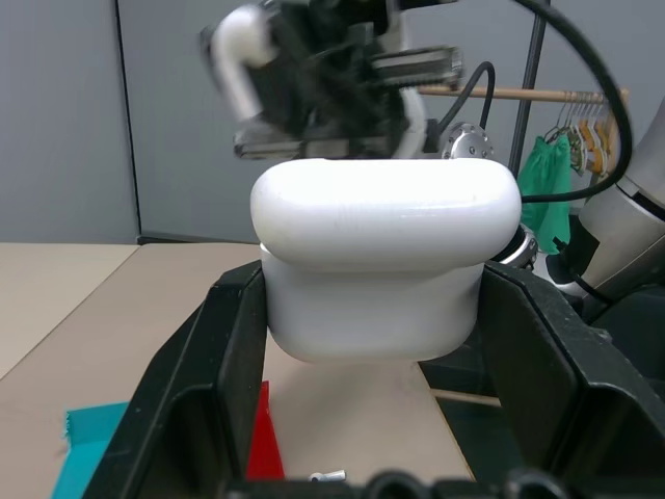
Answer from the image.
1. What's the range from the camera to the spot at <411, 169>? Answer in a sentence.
Its depth is about 79 millimetres.
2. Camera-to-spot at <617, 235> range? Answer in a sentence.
I'd estimate 293 millimetres.
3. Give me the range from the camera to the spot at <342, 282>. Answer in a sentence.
That's 88 millimetres.
